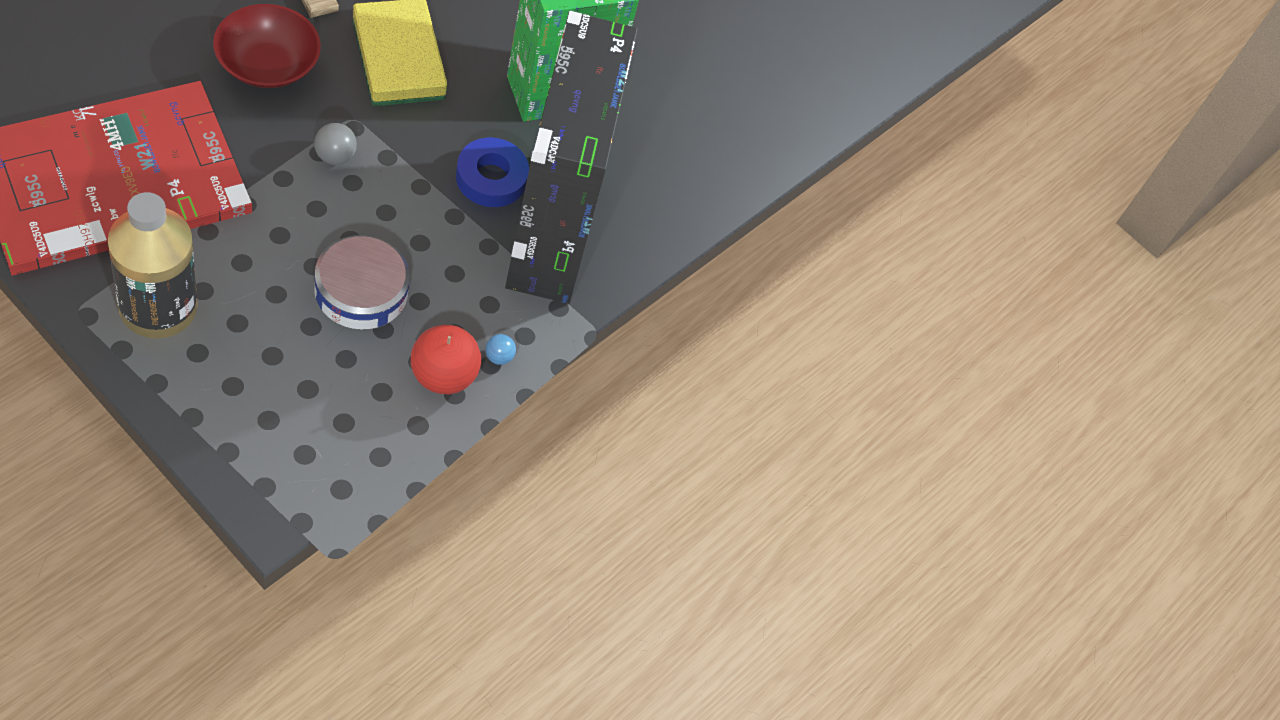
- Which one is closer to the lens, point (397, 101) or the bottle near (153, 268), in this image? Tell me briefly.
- The nearer one is the bottle near (153, 268).
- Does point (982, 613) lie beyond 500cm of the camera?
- no
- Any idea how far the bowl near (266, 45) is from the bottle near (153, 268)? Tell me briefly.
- About 36cm.
